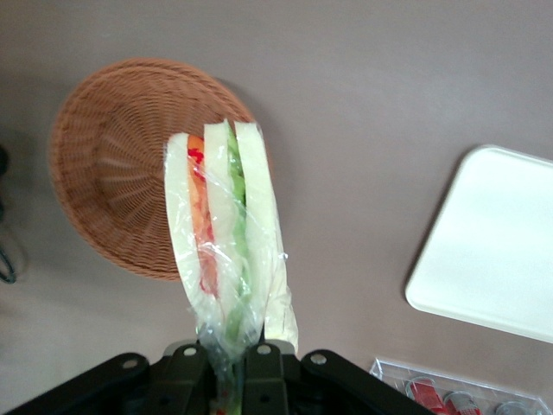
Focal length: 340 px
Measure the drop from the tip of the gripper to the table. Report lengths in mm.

331 millimetres

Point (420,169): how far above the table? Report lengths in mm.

0 millimetres

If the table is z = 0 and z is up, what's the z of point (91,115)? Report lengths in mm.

30 millimetres

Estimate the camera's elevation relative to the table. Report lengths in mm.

467 millimetres

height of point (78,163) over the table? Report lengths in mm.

32 millimetres

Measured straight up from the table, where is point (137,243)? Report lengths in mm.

26 millimetres

